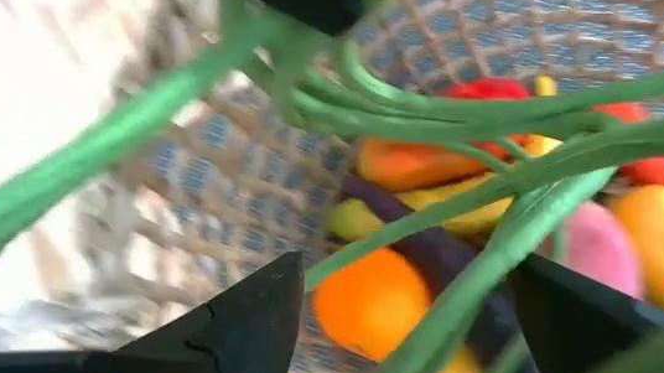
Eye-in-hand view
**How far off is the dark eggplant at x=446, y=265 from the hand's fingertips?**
The fingertips are 11.6 cm from the dark eggplant at x=446, y=265.

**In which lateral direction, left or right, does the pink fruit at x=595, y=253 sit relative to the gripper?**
Going by the photo, right.

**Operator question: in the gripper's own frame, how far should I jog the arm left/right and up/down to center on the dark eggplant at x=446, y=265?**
Aligning the claw with the dark eggplant at x=446, y=265 in the gripper's own frame takes 2.9 cm right and 5.7 cm down.

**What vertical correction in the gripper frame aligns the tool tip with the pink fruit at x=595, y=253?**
The up/down move of the end effector in its own frame that lines it up with the pink fruit at x=595, y=253 is 4.5 cm down.

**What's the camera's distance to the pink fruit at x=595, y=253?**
20.8 cm.

